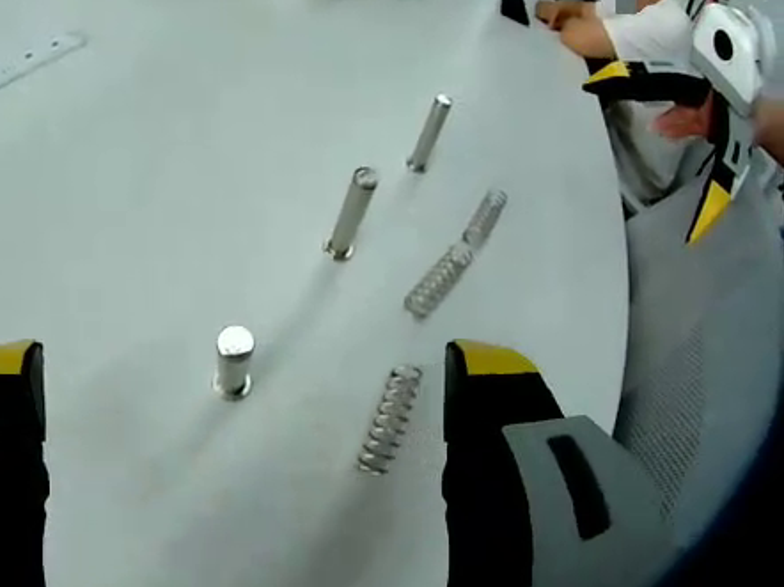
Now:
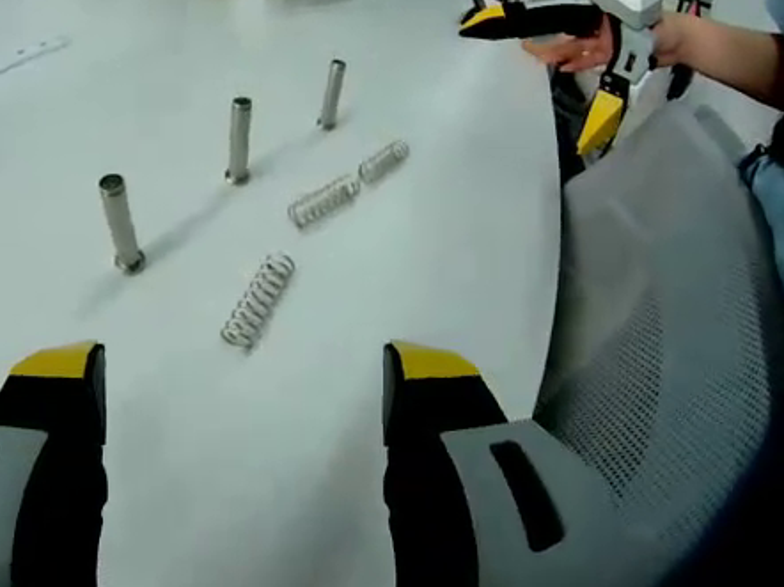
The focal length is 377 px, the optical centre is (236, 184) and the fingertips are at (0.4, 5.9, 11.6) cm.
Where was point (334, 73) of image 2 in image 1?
[436, 114]
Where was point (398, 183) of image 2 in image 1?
[498, 238]
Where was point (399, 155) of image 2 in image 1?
[498, 205]
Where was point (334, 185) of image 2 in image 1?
[446, 261]
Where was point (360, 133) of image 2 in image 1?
[453, 175]
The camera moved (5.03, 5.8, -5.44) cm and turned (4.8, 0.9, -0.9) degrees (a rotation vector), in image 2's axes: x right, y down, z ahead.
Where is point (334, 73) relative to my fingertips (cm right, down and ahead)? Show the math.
In image 1: (436, 114)
Lens distortion: too large to triangulate
Depth by eye ~ 26.8 cm
Right of the camera ~ 7.4 cm
Down from the camera ~ -8.4 cm
Offset = (right, down, depth) - fingertips = (7.4, -8.4, 26.8) - (0.4, 5.9, 11.6) = (7.0, -14.3, 15.2) cm
Between the fingers? no
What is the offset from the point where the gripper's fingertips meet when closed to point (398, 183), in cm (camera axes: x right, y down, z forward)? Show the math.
In image 1: (498, 238)
Lens distortion: too large to triangulate
Depth by eye ~ 25.2 cm
Right of the camera ~ 11.6 cm
Down from the camera ~ -0.1 cm
Offset = (right, down, depth) - fingertips = (11.6, -0.1, 25.2) - (0.4, 5.9, 11.6) = (11.2, -6.0, 13.6) cm
Between the fingers? no
